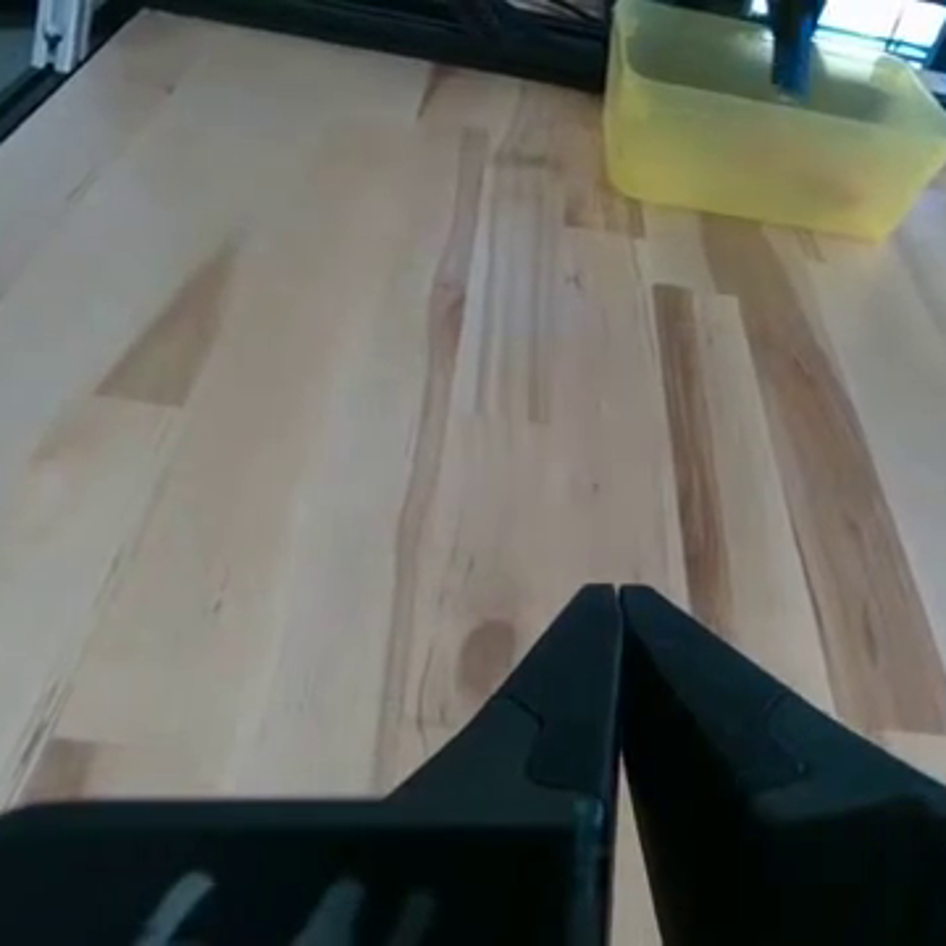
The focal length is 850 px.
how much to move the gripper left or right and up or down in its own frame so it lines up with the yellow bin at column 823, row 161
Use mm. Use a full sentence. Aligning the claw with the yellow bin at column 823, row 161 in gripper coordinates takes 136 millimeters to the right and 54 millimeters up.
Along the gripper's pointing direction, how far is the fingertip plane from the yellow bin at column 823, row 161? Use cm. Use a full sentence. For the fingertips to be even with the yellow bin at column 823, row 161, the arm must advance 38.2 centimeters.
